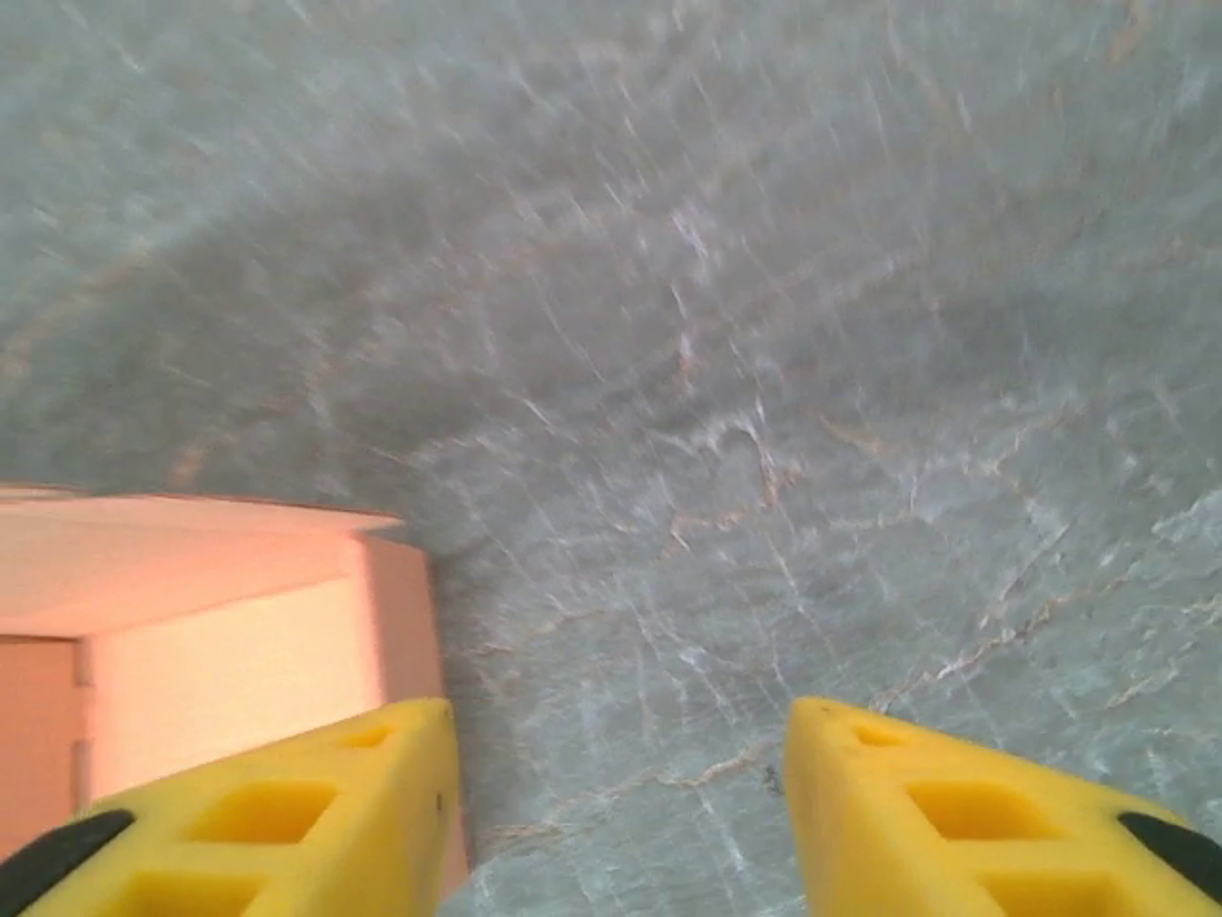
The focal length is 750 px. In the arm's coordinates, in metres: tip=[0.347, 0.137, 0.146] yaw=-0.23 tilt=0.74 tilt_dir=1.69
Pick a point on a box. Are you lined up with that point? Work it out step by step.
Box: pixel (180, 631)
Spot straight below the gripper: (753, 674)
Error right in the picture: about -0.205 m
Error up in the picture: about 0.011 m
Picture right, in the arm's axes = (cos(yaw), sin(yaw)) = (cos(-0.23), sin(-0.23)) = (0.974, -0.228)
Picture up, in the arm's axes = (-sin(yaw), cos(yaw)) = (0.228, 0.974)
Move = error right * picture right + error up * picture up = -0.205 * (0.974, -0.228) + 0.011 * (0.228, 0.974) = (-0.197, 0.057) m
New position = tip + move = (0.347, 0.137) + (-0.197, 0.057) = (0.150, 0.194) m
Length of the move = sqrt((-0.197)^2 + 0.057^2) = 0.205 m
Lined up (within 0.02 m)? 0.205 >= 0.02, so no
